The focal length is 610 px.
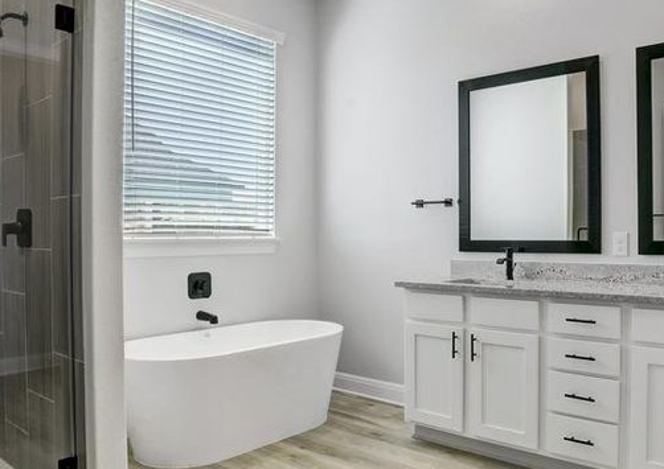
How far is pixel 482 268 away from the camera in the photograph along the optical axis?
3465 millimetres

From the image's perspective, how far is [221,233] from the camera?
3.87m

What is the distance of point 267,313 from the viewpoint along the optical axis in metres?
4.11

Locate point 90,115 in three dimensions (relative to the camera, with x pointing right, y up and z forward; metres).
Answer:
(-0.81, 0.40, 2.12)

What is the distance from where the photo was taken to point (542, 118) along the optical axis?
328cm

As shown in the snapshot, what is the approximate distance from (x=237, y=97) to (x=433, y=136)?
1286mm

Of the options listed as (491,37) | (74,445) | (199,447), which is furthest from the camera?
(491,37)

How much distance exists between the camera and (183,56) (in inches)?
146

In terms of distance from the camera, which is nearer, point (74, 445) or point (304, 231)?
point (74, 445)

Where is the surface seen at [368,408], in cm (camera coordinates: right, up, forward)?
(24, -111, 382)

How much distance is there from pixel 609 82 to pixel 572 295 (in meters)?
1.20

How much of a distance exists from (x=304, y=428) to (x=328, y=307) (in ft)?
3.85

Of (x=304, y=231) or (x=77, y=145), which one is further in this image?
(x=304, y=231)

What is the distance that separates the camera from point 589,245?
306cm

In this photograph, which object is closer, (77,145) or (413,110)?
(77,145)

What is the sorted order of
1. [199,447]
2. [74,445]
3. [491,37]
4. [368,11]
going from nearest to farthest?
[74,445] → [199,447] → [491,37] → [368,11]

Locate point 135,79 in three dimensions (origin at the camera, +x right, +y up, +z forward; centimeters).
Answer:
(-108, 86, 347)

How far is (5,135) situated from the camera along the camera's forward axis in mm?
2246

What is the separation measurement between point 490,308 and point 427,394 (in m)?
0.59

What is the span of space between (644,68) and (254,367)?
2.41 m

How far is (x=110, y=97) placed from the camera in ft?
7.10

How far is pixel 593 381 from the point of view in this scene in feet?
8.26

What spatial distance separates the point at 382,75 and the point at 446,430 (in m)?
2.31
